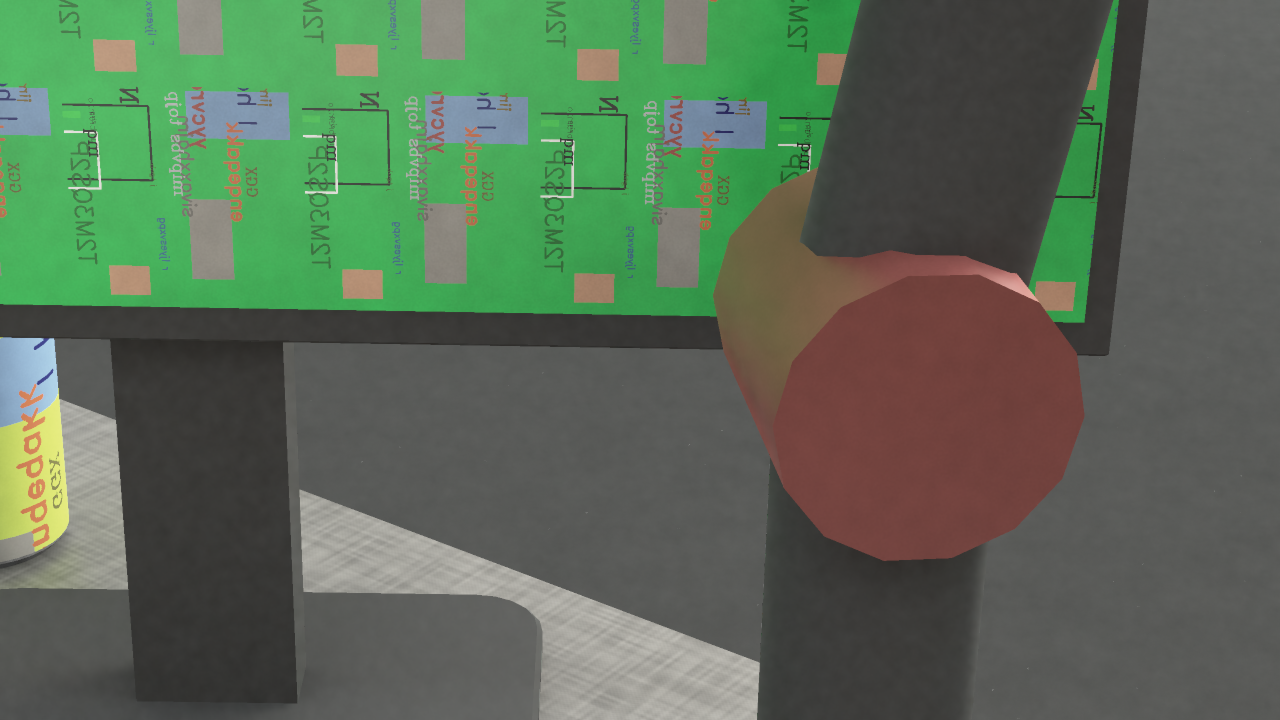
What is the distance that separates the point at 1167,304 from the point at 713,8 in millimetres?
2251

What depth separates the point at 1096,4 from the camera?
1.847 ft

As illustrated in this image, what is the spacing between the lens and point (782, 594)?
2.064 ft

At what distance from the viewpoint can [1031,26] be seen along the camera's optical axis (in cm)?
55.5

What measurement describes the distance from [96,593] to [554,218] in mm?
263

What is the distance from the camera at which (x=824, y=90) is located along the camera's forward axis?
71.0cm

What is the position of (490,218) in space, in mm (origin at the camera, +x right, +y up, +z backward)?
(-46, 44, -726)

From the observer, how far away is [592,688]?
83.9 centimetres

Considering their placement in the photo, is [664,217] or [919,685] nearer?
[919,685]

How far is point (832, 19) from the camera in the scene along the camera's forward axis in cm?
70.2

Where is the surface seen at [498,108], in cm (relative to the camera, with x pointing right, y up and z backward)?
(-4.3, 7.6, -71.1)

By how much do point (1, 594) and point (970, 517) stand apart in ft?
1.40

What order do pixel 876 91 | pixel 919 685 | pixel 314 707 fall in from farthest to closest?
1. pixel 314 707
2. pixel 919 685
3. pixel 876 91

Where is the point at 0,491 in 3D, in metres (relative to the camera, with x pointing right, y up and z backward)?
(-0.243, -0.050, -0.893)

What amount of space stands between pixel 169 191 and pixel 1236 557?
5.654 ft

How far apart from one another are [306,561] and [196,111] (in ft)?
0.85

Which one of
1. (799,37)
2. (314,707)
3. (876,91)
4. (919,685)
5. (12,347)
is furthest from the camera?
(12,347)

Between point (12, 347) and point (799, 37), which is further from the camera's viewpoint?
point (12, 347)

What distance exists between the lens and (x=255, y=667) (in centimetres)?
80.0

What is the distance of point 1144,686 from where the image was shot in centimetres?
204.6

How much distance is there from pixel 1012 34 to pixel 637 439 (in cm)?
193.2

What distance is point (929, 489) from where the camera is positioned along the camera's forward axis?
0.59 metres

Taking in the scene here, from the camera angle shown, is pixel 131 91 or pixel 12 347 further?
pixel 12 347
